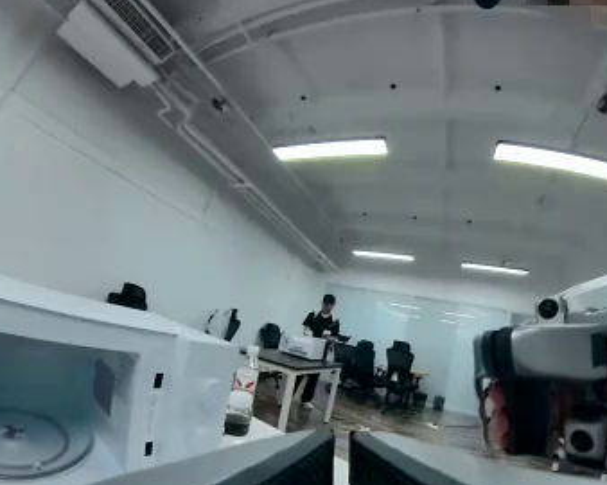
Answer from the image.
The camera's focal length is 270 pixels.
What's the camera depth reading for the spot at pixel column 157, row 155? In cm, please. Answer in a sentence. The camera is separated from the spot at pixel column 157, row 155 by 295cm.
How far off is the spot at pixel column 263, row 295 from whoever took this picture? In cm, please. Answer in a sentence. The spot at pixel column 263, row 295 appears at a camera distance of 475cm.
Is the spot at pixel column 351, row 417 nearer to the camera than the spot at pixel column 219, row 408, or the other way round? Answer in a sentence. Looking at the spot at pixel column 219, row 408 and the spot at pixel column 351, row 417, what sits nearer the lens is the spot at pixel column 219, row 408.
